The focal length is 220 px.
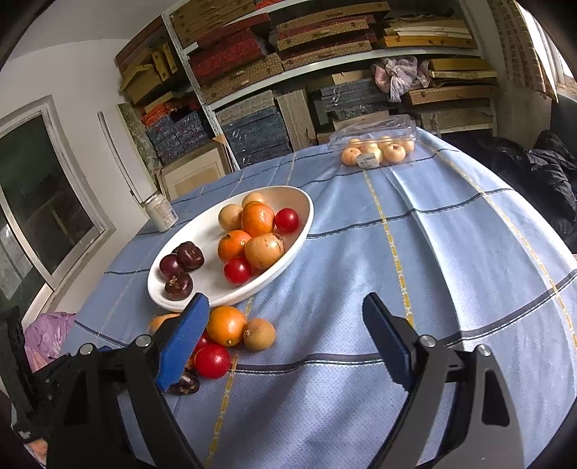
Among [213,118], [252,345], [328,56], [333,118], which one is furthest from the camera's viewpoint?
[213,118]

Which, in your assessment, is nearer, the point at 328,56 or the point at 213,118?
the point at 328,56

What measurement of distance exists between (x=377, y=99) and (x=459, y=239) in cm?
119.8

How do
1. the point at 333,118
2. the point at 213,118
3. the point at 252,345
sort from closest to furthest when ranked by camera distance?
the point at 252,345, the point at 333,118, the point at 213,118

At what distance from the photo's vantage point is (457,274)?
15.3cm

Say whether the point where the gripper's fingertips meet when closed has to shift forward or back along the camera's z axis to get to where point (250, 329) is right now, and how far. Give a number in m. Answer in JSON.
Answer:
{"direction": "forward", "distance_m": 0.041}

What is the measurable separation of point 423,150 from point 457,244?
0.924ft

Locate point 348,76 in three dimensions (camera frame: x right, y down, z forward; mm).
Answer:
(371, -947, 1014)

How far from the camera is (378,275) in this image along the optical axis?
0.195 meters

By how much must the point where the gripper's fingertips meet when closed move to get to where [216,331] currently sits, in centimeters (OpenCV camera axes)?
(-6.0, 4.4, 4.2)

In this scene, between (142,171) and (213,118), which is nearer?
(213,118)

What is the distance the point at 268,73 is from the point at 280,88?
16.8 centimetres

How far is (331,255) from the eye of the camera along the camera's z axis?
0.241m

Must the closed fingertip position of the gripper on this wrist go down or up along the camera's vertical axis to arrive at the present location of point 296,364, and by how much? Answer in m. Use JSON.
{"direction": "down", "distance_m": 0.063}

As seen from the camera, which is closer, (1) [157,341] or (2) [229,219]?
(1) [157,341]

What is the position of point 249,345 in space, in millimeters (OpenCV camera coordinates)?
(-30, 90, 168)

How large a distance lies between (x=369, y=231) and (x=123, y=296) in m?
0.437

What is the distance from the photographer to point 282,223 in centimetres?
27.6

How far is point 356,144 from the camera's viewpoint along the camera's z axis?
413mm

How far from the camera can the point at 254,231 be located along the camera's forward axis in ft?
0.887

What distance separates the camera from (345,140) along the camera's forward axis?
1.369 feet

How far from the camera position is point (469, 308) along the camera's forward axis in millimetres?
125

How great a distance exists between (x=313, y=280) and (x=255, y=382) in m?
0.115

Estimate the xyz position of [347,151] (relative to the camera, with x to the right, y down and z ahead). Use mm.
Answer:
(124, -170, 405)

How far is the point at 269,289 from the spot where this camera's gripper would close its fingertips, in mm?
107

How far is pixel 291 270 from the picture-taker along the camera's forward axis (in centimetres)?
24.5

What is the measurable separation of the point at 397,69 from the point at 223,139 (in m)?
1.140
